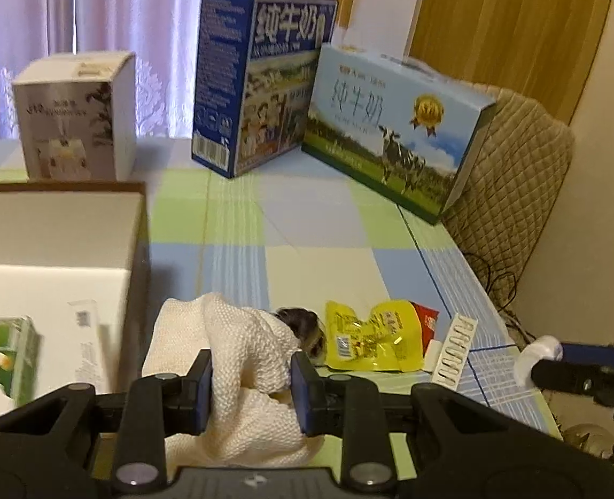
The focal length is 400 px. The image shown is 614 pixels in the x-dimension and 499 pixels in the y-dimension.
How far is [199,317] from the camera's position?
0.481ft

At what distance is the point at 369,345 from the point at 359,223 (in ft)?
0.73

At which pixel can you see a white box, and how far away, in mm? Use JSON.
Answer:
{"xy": [76, 114], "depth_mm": 393}

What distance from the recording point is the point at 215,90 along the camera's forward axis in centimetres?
51.9

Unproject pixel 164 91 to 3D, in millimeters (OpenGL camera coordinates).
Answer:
(-526, 613, -1370)

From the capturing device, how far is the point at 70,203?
1.096 ft

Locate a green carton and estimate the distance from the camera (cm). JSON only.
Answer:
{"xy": [3, 367], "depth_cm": 25.2}

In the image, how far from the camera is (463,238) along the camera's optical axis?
869 millimetres

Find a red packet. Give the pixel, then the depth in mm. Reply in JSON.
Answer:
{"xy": [426, 319], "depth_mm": 421}

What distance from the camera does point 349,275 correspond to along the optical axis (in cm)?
48.4

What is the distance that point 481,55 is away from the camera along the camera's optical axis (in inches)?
26.20

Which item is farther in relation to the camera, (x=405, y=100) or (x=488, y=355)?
(x=405, y=100)

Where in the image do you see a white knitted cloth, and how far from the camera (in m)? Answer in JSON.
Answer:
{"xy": [243, 351], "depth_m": 0.134}

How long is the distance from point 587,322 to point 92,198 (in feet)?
3.24

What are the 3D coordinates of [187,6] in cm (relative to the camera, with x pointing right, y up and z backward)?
(-39.7, 87.8, -118.8)

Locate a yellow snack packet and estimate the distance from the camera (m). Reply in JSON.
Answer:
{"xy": [372, 338], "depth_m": 0.399}

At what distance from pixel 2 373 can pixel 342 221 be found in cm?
46.1

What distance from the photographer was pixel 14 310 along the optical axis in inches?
12.93

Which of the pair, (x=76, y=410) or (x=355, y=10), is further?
(x=355, y=10)

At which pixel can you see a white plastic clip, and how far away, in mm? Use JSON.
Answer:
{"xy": [452, 357], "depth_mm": 365}

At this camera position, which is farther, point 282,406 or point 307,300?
point 307,300

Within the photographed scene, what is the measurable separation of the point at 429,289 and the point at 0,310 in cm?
50.6

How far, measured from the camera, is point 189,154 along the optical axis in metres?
0.63
